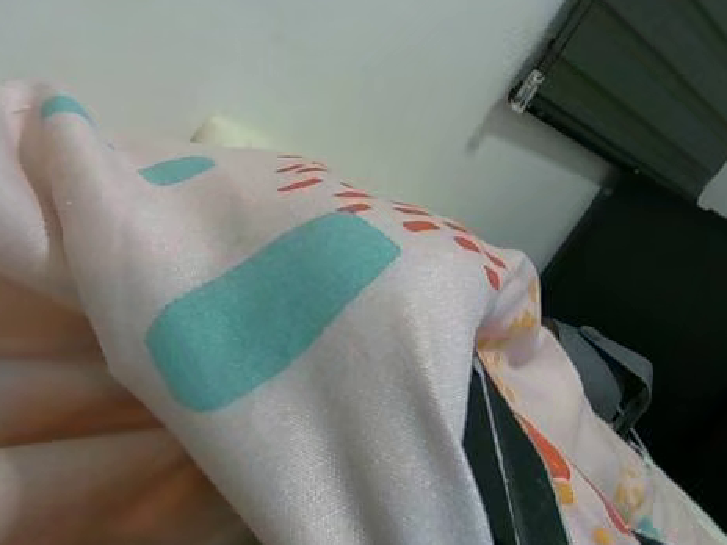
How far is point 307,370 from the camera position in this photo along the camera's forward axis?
2.71 inches

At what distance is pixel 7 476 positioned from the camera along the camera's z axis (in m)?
0.085

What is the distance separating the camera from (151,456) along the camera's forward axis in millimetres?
78

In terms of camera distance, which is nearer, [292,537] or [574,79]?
[292,537]

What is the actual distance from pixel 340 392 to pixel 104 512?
3.8 centimetres

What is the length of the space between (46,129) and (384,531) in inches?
3.29

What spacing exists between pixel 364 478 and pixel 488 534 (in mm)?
13

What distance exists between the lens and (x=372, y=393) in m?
0.067

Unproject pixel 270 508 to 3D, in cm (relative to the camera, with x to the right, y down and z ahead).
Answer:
(-0.9, 2.3, 6.3)

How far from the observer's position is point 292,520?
0.204 feet

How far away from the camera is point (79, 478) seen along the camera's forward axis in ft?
0.269

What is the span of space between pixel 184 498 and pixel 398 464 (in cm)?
2.8

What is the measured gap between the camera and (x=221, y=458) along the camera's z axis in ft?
0.213

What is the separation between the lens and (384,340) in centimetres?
6.9

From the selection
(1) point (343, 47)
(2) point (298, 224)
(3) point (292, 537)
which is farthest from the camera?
(1) point (343, 47)

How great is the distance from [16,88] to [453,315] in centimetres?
10.2

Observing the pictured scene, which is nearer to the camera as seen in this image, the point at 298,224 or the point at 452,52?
the point at 298,224

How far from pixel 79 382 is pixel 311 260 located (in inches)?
1.57

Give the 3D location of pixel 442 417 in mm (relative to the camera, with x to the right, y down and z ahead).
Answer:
(8, 15, 65)

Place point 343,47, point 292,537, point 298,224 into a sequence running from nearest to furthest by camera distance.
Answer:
point 292,537
point 298,224
point 343,47

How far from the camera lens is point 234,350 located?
71mm

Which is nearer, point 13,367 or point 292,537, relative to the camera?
point 292,537

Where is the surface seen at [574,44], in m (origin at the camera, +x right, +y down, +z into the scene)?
(0.354, -0.384, 1.064)
